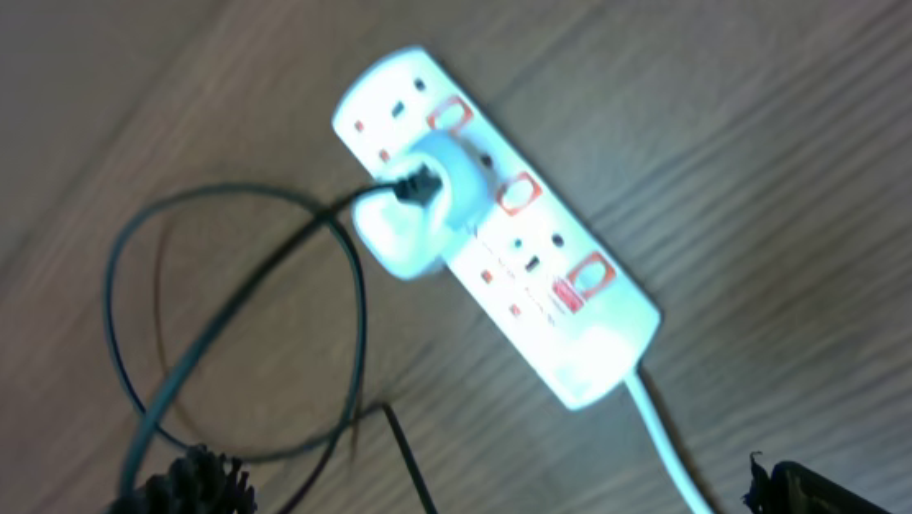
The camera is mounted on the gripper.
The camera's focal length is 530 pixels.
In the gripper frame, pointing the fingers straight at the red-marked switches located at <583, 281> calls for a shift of 3.5 cm right and 3.2 cm down.
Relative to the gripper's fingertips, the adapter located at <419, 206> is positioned 4.2 cm left, 0.6 cm up and 16.5 cm forward.
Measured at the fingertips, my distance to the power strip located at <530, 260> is 17.8 cm.
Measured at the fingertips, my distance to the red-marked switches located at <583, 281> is 17.2 cm.
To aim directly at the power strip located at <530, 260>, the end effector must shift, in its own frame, down.
